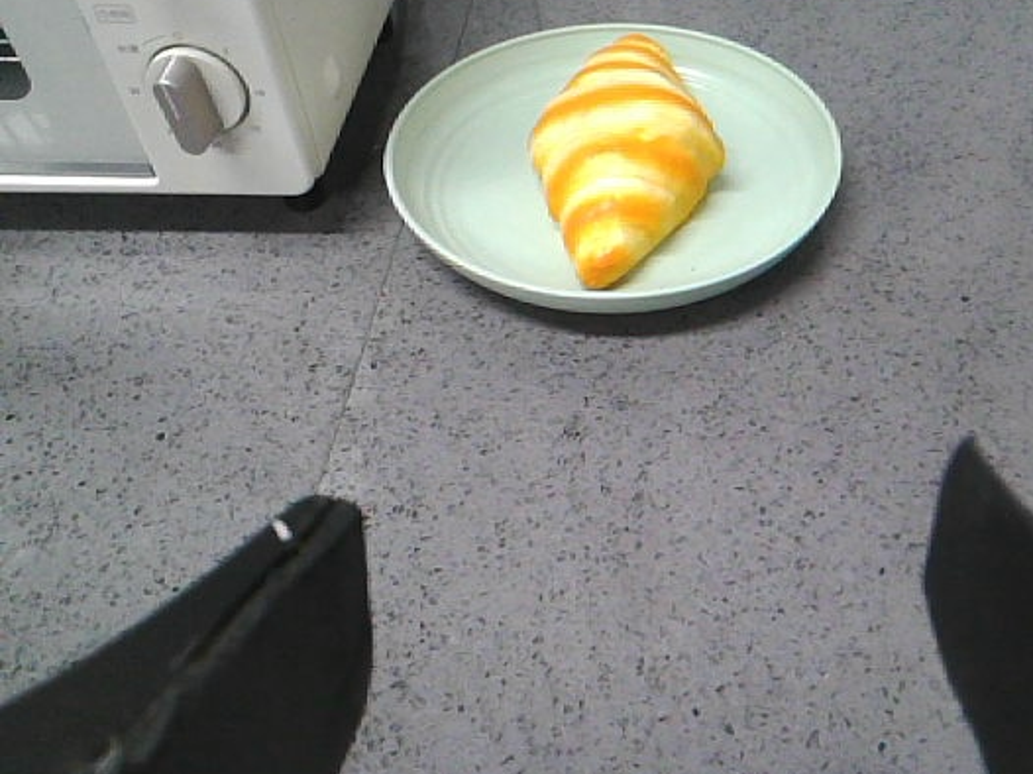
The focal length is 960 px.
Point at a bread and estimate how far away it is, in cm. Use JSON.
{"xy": [625, 148], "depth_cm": 38.9}
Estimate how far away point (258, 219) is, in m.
0.430
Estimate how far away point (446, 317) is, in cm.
38.6
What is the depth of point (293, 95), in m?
0.371
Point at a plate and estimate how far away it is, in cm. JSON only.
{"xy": [464, 187], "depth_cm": 43.5}
